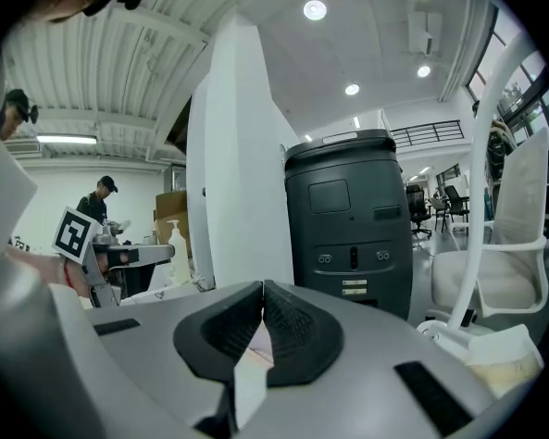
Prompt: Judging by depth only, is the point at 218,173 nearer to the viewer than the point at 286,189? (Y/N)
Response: Y

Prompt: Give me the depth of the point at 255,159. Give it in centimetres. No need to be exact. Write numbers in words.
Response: forty-five centimetres

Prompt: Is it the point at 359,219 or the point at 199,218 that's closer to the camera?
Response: the point at 359,219

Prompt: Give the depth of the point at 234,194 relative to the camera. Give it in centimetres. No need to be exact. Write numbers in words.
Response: forty-one centimetres

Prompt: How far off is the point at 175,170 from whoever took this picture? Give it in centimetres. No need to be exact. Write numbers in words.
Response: one hundred seventy-nine centimetres

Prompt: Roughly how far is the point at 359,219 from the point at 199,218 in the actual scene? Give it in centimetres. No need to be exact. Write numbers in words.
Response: one hundred twenty-two centimetres

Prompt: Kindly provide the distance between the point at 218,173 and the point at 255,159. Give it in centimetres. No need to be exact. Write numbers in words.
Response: thirteen centimetres

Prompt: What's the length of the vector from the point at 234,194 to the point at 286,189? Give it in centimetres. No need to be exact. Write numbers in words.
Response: twenty-nine centimetres

